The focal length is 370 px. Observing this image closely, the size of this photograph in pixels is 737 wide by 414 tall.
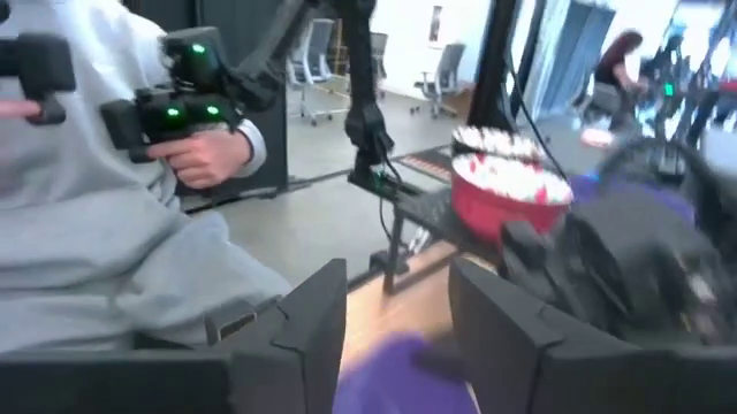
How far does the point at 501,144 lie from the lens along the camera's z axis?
472 mm

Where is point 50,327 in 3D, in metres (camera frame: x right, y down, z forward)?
(-0.451, 0.168, 0.535)

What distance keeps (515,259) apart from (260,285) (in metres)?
0.549

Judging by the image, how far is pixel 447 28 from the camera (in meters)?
4.801

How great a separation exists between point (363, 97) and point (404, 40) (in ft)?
15.550

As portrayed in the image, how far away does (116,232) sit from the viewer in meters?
0.614

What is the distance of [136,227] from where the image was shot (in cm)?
63.8

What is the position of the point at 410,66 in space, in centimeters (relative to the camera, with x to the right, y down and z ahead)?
(62.0, -194.2, 505.9)

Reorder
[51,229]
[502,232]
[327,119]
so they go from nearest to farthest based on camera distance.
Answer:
[502,232] < [51,229] < [327,119]

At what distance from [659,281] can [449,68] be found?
16.703ft

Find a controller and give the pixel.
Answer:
(173, 104)

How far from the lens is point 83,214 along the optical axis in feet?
1.963

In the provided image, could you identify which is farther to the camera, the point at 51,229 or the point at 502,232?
the point at 51,229

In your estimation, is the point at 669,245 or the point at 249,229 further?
the point at 249,229

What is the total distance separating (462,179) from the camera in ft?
1.275

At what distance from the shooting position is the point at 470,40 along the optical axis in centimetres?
476.3

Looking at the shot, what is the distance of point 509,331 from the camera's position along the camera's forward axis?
2.85 inches

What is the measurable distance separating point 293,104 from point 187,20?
285.8 cm
